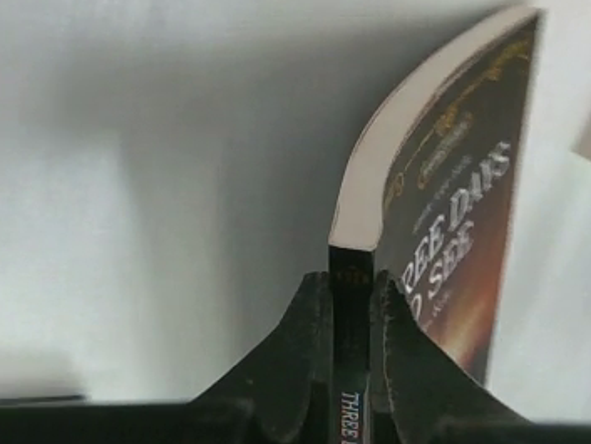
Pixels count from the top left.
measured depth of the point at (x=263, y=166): 7 in
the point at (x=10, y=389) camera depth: 7 in
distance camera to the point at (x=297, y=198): 8 in
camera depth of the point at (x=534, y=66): 9 in
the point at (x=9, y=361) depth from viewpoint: 7 in
